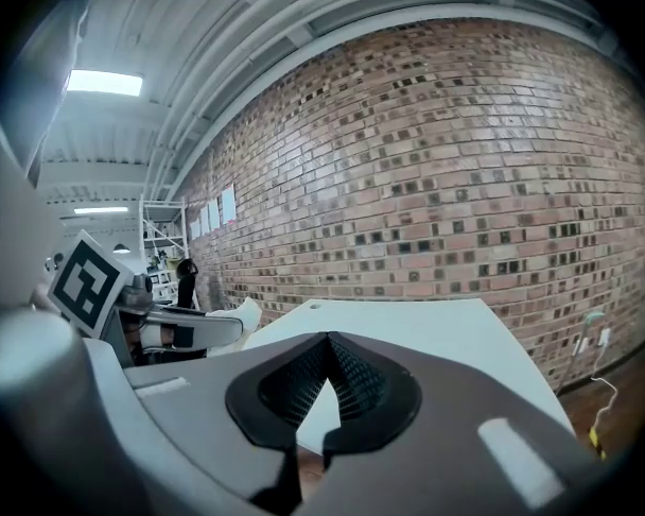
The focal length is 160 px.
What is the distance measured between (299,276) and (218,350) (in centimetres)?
75.7

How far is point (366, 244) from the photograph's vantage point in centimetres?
68.7

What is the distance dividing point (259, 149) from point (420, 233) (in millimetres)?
1138

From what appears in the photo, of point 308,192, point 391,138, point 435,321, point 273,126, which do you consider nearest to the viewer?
point 435,321

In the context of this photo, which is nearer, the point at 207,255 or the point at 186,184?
the point at 207,255

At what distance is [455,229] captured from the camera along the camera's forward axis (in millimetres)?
497

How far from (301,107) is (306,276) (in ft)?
3.36

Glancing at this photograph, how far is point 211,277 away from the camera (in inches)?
60.39

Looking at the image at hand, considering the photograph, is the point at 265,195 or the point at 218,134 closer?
the point at 265,195

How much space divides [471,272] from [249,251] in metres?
1.28

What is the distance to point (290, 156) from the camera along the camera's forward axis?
0.83m

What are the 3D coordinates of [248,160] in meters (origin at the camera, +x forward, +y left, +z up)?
(1.026, 0.555, 0.720)

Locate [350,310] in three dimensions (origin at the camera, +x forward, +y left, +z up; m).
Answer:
(0.643, -0.116, -0.219)

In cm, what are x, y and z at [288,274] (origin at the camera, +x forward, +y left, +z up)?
(94.4, 20.6, -9.9)

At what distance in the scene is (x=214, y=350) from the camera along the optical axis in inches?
5.54

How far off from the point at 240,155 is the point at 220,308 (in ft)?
4.93

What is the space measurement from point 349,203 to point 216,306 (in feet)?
5.73

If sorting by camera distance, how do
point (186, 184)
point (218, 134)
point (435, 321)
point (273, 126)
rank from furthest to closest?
point (186, 184)
point (218, 134)
point (273, 126)
point (435, 321)

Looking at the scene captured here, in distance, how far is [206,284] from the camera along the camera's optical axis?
164.8cm

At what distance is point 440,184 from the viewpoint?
499mm

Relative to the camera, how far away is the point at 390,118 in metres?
0.54

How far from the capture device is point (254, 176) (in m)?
1.01

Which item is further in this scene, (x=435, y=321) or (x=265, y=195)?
(x=265, y=195)
